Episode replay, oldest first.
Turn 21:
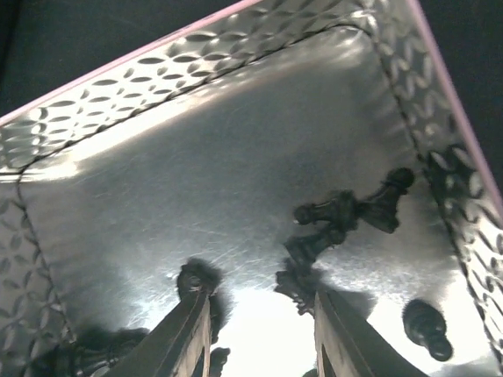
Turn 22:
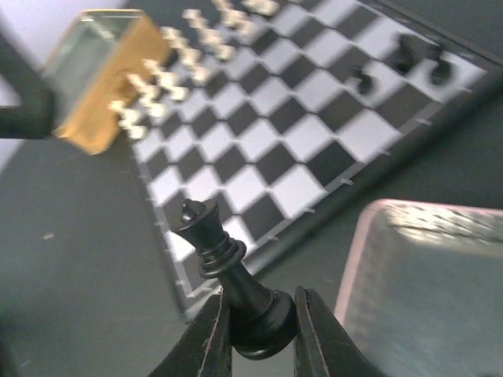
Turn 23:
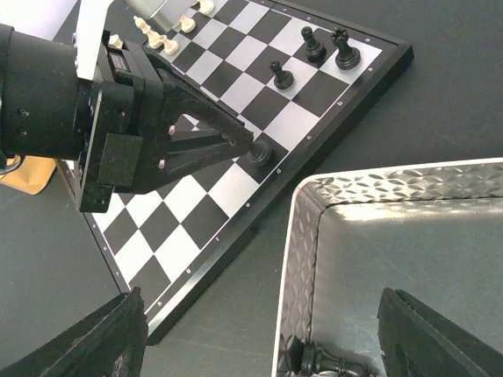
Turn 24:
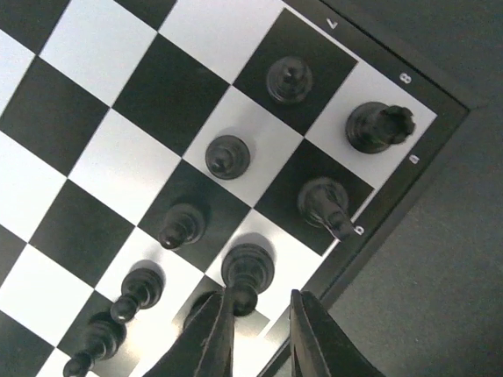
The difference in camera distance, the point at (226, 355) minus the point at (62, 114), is -2 inches.
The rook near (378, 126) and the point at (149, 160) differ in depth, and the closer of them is the rook near (378, 126).
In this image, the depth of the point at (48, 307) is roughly 5 inches.
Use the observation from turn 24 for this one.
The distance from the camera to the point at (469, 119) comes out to 5 inches.
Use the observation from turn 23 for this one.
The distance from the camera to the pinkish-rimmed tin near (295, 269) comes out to 7 inches.
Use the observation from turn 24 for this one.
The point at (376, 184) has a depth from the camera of 5 inches.
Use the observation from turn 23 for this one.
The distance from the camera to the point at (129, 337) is 3 inches.
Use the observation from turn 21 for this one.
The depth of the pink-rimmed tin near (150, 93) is 5 inches.
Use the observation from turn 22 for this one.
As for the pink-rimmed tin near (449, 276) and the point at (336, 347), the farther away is the pink-rimmed tin near (449, 276).
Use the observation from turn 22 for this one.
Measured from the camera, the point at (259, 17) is 14 inches away.
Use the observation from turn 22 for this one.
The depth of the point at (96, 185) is 16 inches.
